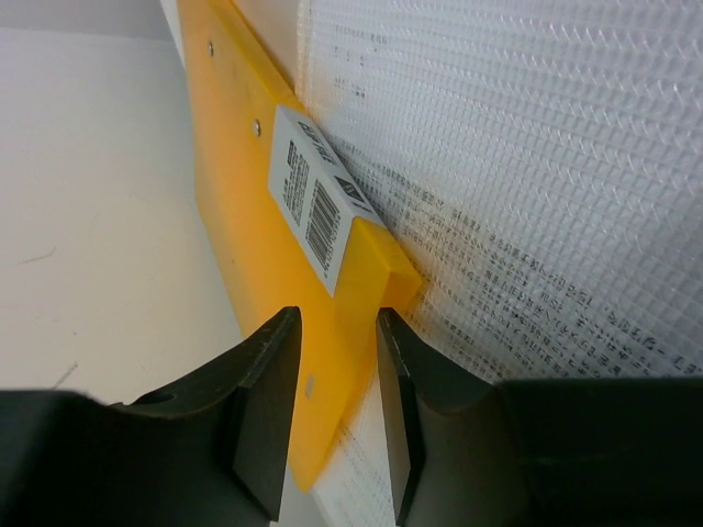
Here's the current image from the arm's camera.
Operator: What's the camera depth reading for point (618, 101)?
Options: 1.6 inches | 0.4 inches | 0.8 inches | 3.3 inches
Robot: 3.3 inches
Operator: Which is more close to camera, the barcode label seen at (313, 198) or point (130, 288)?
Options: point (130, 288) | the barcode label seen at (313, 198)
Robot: the barcode label seen at (313, 198)
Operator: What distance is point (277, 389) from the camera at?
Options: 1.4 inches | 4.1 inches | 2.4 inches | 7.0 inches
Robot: 4.1 inches
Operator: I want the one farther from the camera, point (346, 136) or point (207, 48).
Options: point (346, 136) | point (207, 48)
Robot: point (207, 48)
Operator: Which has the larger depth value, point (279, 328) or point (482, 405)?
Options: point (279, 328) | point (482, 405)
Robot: point (279, 328)
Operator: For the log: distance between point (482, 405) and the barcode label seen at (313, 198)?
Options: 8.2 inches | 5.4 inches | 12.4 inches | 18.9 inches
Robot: 5.4 inches
